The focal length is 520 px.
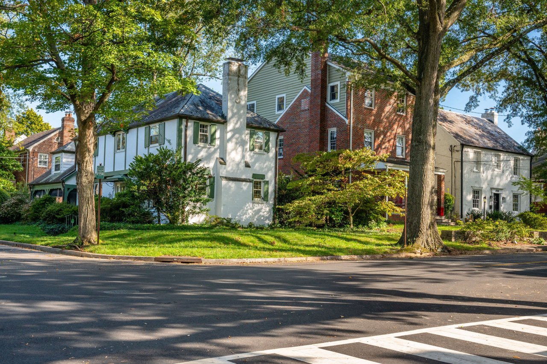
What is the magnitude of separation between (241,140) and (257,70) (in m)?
12.8

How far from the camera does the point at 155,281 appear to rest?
11359mm

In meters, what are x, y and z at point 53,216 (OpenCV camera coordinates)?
(-12.98, 2.04, 30.53)

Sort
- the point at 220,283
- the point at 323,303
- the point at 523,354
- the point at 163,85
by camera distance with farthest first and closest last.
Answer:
the point at 163,85
the point at 220,283
the point at 323,303
the point at 523,354

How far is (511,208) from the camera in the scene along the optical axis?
150ft

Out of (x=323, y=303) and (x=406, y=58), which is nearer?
(x=323, y=303)

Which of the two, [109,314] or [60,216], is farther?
[60,216]

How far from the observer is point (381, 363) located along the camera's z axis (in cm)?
539

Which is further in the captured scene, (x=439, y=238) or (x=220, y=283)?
(x=439, y=238)

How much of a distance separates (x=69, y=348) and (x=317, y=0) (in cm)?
1776

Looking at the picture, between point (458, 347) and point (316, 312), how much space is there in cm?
257

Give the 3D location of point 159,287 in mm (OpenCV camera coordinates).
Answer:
(-2287, 2111, 10367)

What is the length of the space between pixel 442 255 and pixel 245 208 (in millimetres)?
13555

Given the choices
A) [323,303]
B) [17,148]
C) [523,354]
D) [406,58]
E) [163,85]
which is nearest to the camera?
[523,354]

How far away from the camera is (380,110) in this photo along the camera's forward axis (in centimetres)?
3684

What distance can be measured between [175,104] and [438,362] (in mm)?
28651

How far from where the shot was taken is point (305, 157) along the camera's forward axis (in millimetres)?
29797

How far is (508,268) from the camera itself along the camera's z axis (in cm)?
1556

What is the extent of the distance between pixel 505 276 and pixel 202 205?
18.5 metres

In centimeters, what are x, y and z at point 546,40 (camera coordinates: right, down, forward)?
(1558, -806, 2955)

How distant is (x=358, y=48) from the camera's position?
22984mm

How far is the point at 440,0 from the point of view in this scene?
2044cm

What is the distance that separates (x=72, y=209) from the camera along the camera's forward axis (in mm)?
29156
